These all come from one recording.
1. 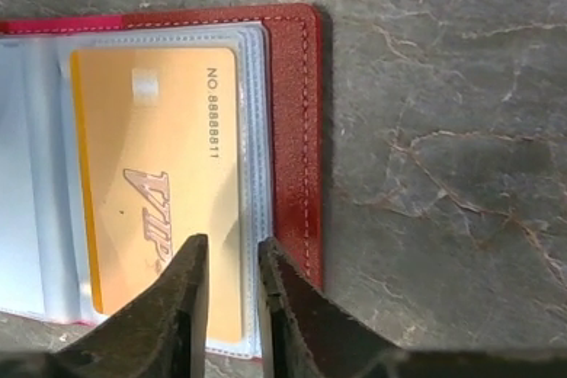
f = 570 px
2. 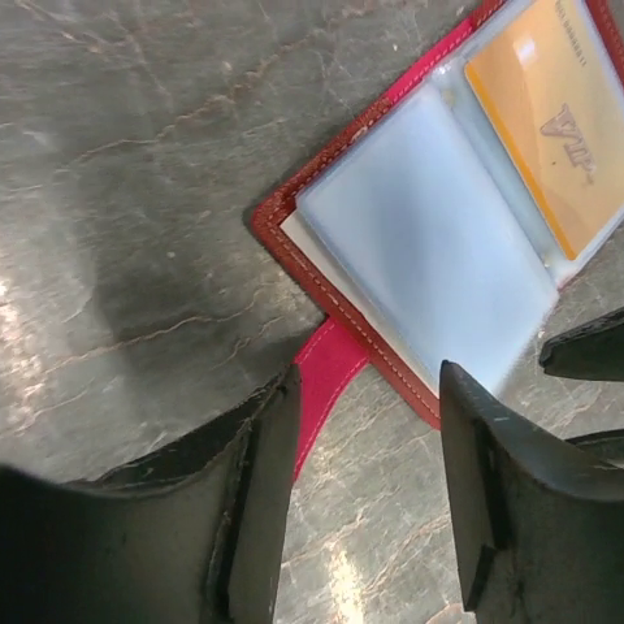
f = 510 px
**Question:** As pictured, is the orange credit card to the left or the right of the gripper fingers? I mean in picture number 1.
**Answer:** Left.

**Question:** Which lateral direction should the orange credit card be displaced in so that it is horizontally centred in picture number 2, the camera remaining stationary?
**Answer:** Left.

